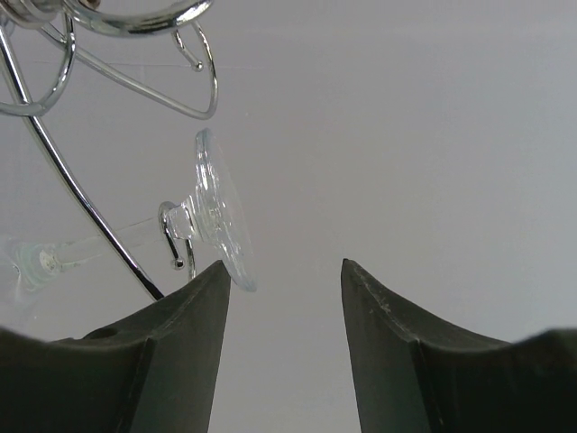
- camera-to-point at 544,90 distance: 33.4 centimeters
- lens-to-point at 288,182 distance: 33.7 centimeters
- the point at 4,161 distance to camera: 34.2 centimeters
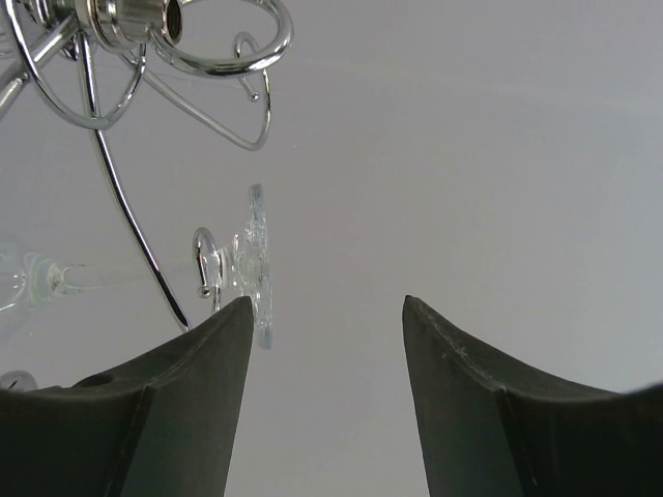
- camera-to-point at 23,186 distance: 36.0 centimeters
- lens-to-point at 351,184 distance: 36.0 centimeters
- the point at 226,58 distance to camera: 36.4 centimeters
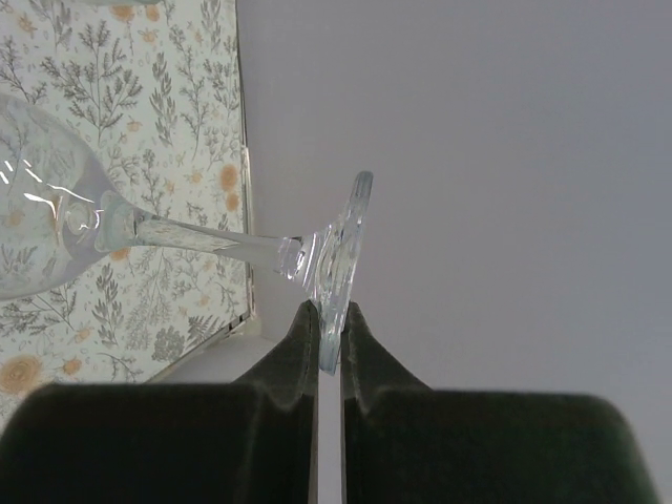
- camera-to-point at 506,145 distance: 49.0 centimeters
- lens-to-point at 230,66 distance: 57.4 centimeters
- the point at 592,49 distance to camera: 42.1 centimeters
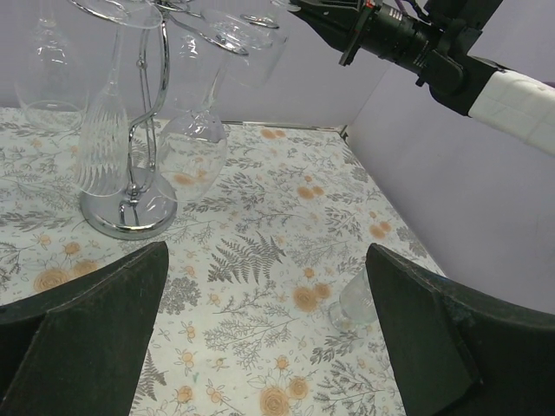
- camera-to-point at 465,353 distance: 7.5 centimeters
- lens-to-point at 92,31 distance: 57.8 centimeters
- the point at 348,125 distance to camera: 105.4 centimeters
